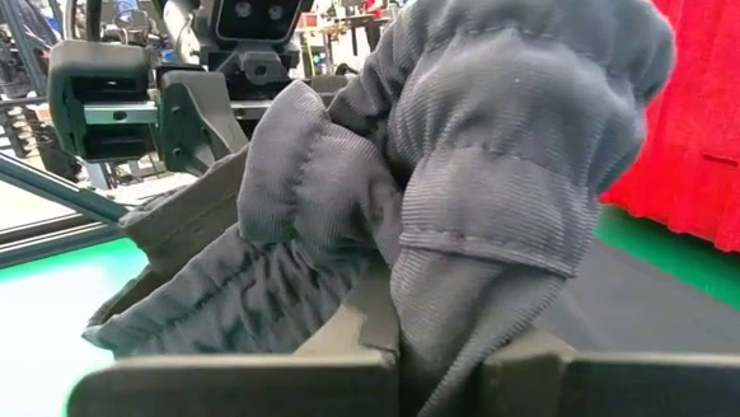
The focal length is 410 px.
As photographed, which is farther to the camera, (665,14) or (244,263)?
(665,14)

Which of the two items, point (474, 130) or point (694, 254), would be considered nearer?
point (474, 130)

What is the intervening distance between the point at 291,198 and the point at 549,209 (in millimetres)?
56

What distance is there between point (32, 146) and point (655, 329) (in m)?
1.920

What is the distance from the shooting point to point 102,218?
414mm

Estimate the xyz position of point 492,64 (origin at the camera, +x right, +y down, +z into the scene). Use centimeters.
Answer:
(2.1, -2.5, 7.1)

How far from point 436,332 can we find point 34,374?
0.313m

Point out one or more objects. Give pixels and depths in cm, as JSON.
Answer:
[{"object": "ribbed cloth", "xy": [507, 169], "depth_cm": 7.0}]

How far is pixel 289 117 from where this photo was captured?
0.317 feet

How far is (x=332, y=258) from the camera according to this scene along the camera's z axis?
10.6 centimetres

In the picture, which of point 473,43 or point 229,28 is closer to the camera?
point 473,43

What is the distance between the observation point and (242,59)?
232 millimetres

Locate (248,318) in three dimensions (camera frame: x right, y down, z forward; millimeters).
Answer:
(-36, 33, 123)

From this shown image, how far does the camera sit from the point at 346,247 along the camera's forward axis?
10.1cm

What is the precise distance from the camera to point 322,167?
0.309ft

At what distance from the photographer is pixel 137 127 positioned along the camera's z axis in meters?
0.214

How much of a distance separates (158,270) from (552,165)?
0.399ft

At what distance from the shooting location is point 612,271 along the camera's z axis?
30.4cm
